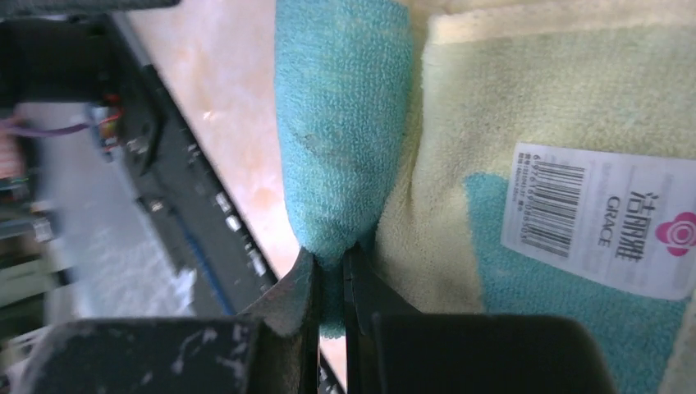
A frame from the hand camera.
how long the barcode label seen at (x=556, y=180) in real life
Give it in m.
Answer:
0.023 meters
